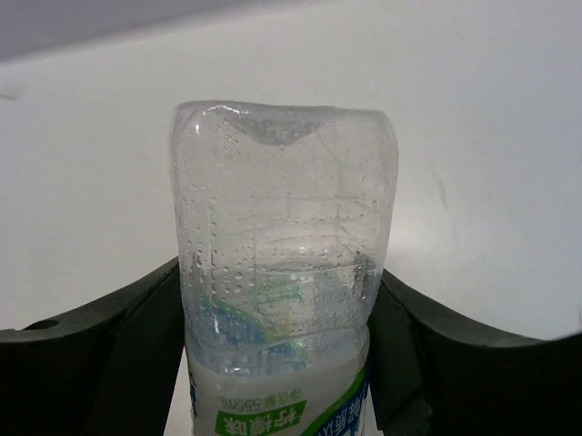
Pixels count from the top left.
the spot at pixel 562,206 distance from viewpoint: 28.6 cm
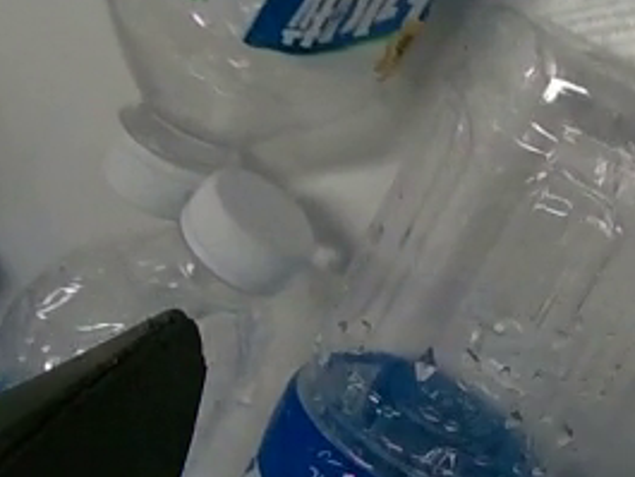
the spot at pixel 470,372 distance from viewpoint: 24.4 cm
